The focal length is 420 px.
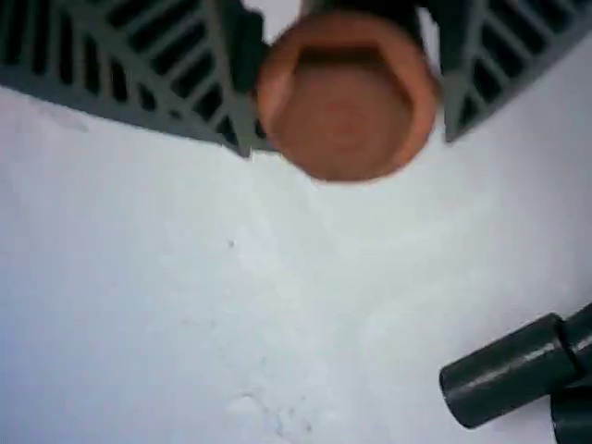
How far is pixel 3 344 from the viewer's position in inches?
8.79

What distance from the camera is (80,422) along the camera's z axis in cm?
22.3

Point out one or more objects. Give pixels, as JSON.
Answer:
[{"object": "bolt", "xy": [344, 105]}, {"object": "smooth white sheet", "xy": [186, 296]}]

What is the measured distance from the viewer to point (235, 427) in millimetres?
240
